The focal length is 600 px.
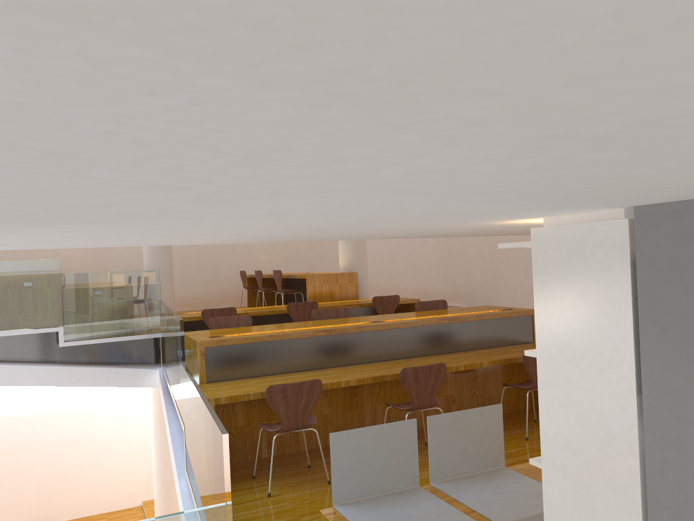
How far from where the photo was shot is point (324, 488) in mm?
3858

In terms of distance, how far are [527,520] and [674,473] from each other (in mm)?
1314

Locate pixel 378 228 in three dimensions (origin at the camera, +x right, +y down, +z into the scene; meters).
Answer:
(0.10, -0.10, 1.95)

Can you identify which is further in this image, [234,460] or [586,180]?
[234,460]

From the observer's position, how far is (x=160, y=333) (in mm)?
7300

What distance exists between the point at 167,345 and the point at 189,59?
6108 millimetres

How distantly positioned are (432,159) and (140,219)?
0.75 metres

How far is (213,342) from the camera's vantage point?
4434 millimetres

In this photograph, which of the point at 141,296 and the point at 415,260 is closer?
the point at 141,296

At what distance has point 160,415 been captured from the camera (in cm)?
900

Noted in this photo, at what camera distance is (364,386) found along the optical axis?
4.90 metres

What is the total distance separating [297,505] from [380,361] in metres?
1.65

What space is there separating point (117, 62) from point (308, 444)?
4651 millimetres

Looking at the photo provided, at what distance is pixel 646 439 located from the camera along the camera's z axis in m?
1.44

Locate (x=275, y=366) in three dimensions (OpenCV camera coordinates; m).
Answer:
(-0.55, 0.82, 4.64)

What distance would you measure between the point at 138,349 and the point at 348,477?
209 inches

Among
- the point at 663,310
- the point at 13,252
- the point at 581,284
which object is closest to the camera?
the point at 663,310

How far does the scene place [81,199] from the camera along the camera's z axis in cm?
82

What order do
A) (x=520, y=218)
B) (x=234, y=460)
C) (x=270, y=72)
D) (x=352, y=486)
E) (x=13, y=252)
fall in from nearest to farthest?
(x=270, y=72)
(x=520, y=218)
(x=352, y=486)
(x=234, y=460)
(x=13, y=252)

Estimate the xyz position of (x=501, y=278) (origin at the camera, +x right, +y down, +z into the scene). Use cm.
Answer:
(214, 25, 835)

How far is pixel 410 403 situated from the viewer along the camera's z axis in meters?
4.48

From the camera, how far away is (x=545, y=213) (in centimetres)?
156
